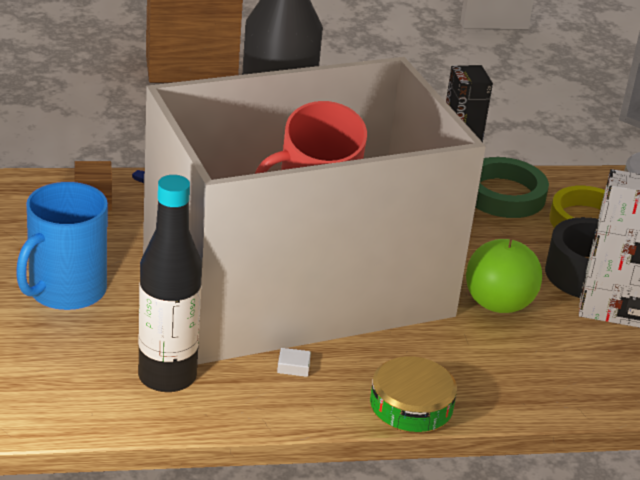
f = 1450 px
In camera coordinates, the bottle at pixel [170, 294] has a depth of 140 cm.
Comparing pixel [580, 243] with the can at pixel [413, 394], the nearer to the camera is the can at pixel [413, 394].
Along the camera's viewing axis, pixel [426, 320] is 160 cm out.
